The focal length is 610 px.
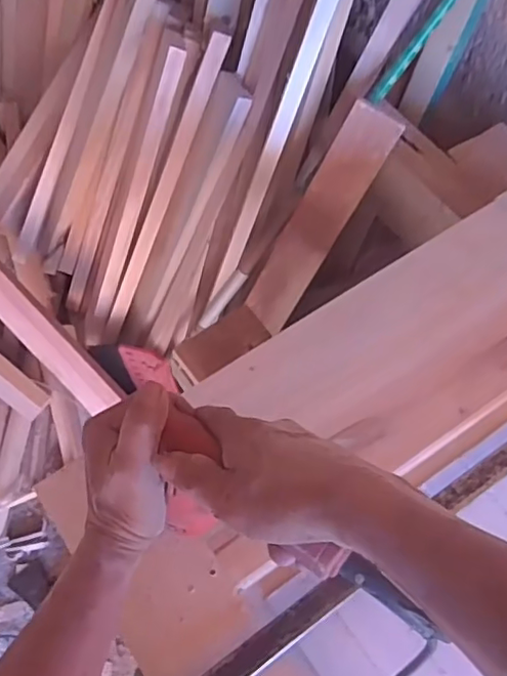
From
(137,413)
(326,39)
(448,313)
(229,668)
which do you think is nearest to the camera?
(137,413)

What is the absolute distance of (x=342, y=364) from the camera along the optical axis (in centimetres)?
68.2

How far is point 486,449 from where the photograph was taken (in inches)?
25.53

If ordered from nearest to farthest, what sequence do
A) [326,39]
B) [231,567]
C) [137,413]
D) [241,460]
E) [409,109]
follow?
[241,460] → [137,413] → [231,567] → [326,39] → [409,109]

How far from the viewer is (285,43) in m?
0.945

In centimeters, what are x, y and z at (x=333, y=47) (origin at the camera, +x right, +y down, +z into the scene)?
(10.7, -39.0, 90.4)

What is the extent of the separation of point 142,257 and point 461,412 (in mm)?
727

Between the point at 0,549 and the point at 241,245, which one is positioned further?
the point at 0,549

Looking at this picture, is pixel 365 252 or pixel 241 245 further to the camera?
pixel 365 252

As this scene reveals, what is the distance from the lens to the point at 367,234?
120.0cm

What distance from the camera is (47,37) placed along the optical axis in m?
1.301

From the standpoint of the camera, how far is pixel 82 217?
1.256 meters

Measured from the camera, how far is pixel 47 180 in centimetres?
122.9

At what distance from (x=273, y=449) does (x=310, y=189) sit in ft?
2.226

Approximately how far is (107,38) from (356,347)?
2.520ft

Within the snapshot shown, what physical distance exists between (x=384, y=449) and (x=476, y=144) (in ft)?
1.829

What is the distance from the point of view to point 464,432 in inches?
25.84

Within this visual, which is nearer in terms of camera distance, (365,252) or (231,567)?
(231,567)

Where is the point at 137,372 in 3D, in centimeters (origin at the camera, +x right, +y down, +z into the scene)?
(-23.7, 7.3, 123.0)

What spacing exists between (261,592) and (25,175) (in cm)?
101.2

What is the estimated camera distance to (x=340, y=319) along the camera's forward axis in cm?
69.9

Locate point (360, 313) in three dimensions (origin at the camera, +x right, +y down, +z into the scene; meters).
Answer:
(0.119, -0.024, 0.704)

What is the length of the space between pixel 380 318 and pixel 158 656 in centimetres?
43.0
